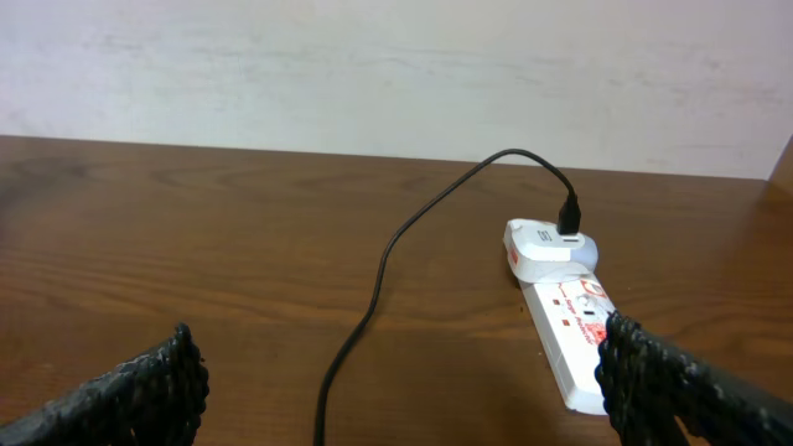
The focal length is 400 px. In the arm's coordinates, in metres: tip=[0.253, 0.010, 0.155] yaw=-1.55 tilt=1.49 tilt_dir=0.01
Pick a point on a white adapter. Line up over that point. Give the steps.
White adapter: at (539, 243)
Going straight down, the gripper lands: below the picture
Gap right in the picture ≈ 0.127 m
Gap up in the picture ≈ 0.220 m
Picture right, in the arm's axes = (cos(yaw), sin(yaw)) = (cos(-1.55), sin(-1.55)) = (0.021, -1.000)
Picture up, in the arm's axes = (-sin(yaw), cos(yaw)) = (1.000, 0.021)
Move = gap right × picture right + gap up × picture up = 0.127 × (0.021, -1.000) + 0.220 × (1.000, 0.021) = (0.223, -0.122) m
Goal = tip + move = (0.253, 0.010) + (0.223, -0.122) = (0.476, -0.112) m
Distance to move = √(0.223² + (-0.122)²) = 0.254 m
Lined up before the move (within 0.02 m)? 0.254 ≥ 0.02, so no
